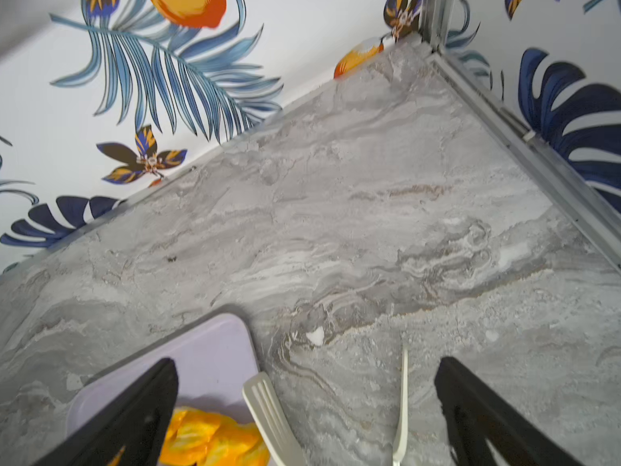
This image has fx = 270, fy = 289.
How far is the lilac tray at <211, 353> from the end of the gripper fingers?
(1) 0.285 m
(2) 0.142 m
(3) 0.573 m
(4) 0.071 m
1
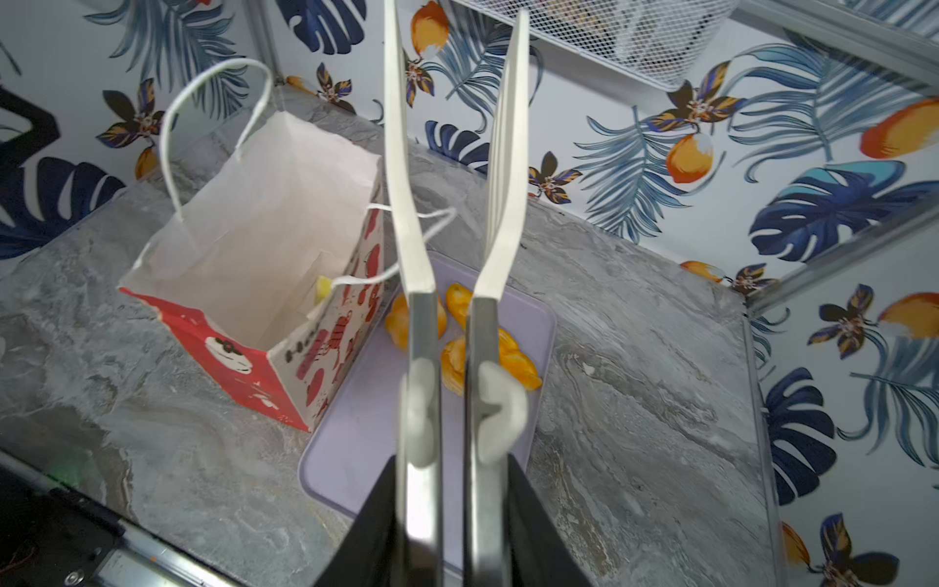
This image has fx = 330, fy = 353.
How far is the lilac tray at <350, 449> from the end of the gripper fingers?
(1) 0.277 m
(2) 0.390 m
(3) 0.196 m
2
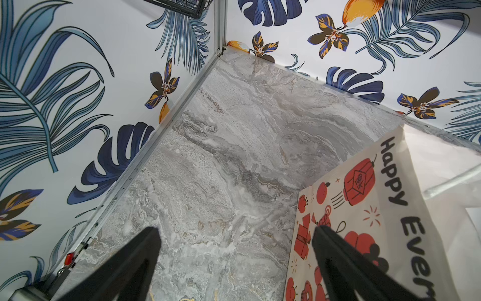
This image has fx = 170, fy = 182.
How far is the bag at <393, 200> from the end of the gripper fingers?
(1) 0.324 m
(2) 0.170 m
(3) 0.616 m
2
